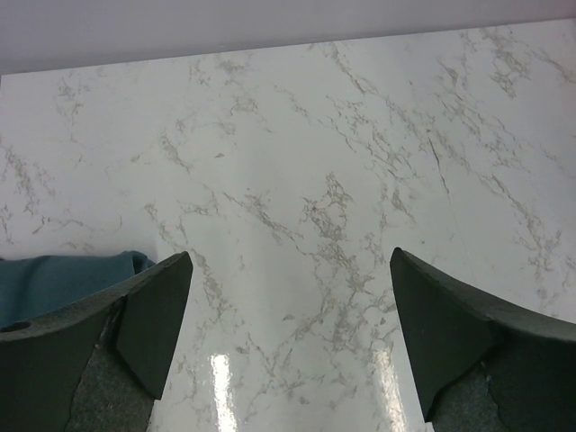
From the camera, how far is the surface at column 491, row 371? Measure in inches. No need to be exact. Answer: 3 in
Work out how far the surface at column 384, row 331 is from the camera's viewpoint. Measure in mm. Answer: 416 mm
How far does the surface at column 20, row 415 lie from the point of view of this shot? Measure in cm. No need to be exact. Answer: 6 cm
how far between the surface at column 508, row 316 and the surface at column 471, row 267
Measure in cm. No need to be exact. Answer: 41 cm
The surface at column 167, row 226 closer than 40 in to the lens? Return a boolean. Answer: true
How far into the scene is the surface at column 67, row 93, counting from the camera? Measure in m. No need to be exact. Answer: 0.49 m
